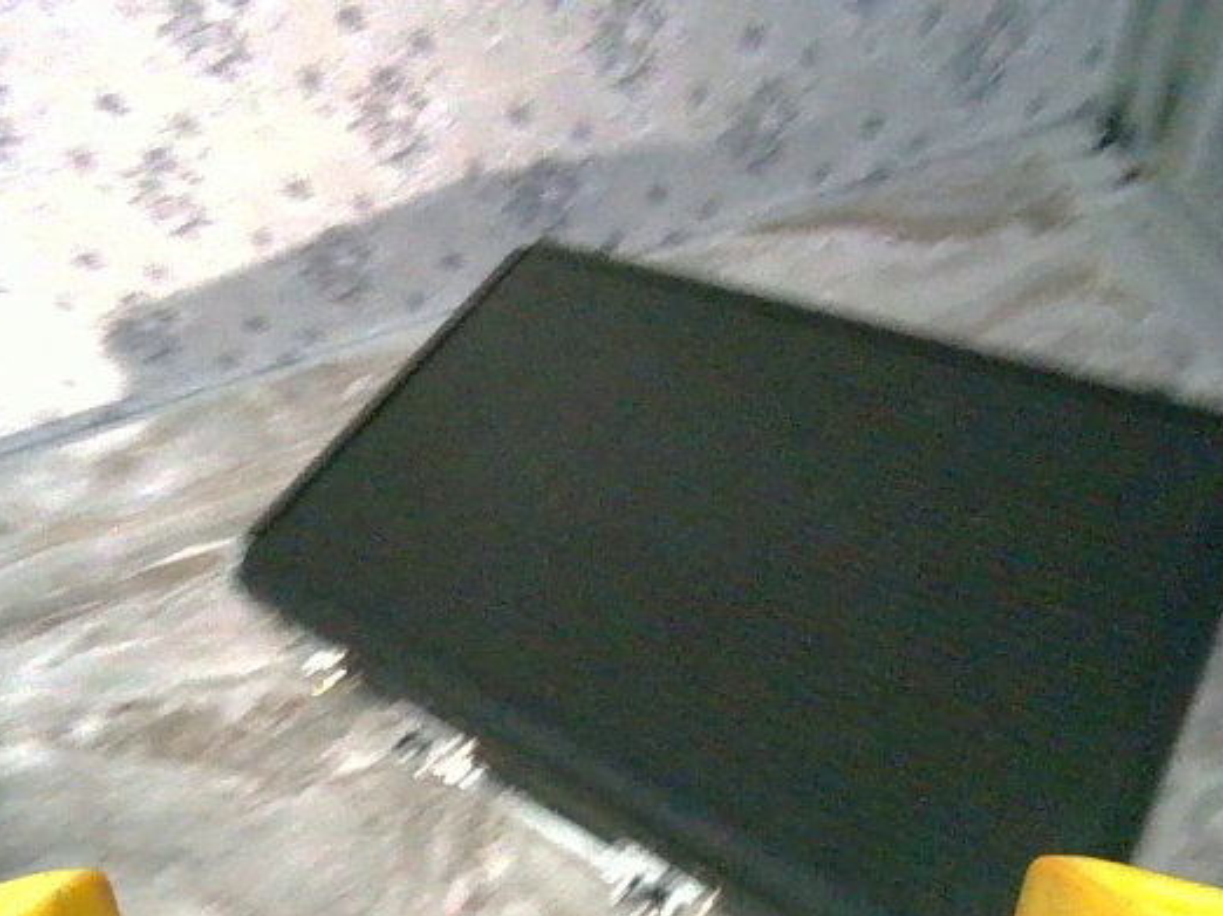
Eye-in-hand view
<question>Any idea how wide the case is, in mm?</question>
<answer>About 289 mm</answer>
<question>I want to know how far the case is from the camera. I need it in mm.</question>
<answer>About 265 mm</answer>
